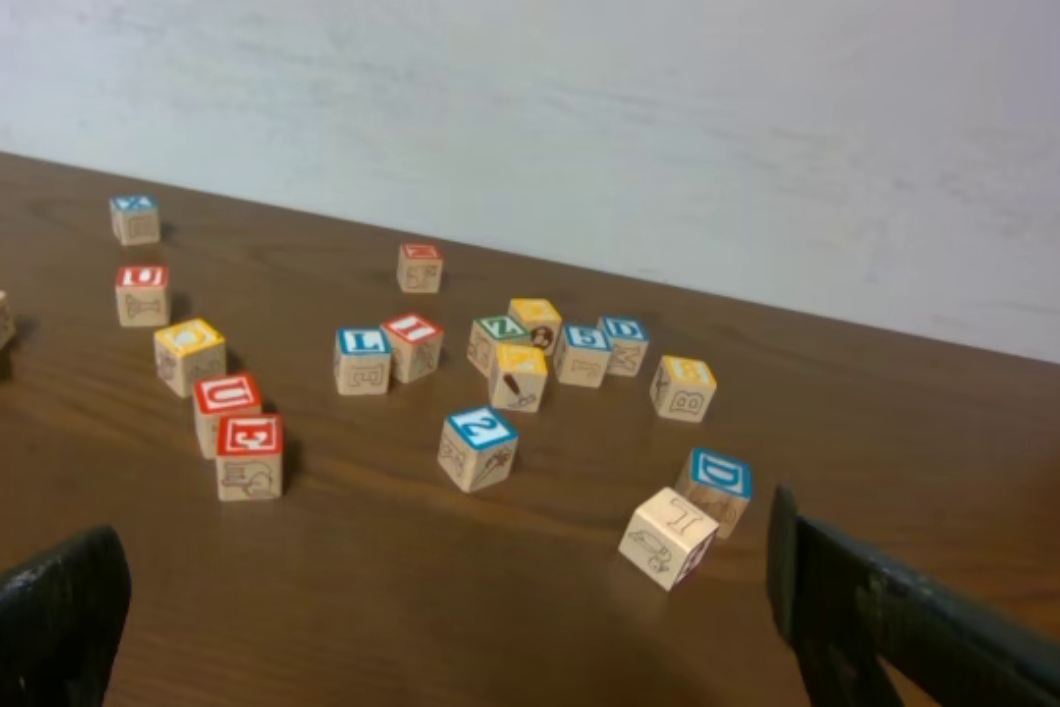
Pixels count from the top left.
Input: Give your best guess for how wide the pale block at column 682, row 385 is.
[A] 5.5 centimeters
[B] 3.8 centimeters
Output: B
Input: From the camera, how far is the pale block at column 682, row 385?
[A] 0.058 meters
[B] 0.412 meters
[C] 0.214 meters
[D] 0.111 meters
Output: B
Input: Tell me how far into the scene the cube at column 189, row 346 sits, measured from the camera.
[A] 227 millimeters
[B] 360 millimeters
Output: B
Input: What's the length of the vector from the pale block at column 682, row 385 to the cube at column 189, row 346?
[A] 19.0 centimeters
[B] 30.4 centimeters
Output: B
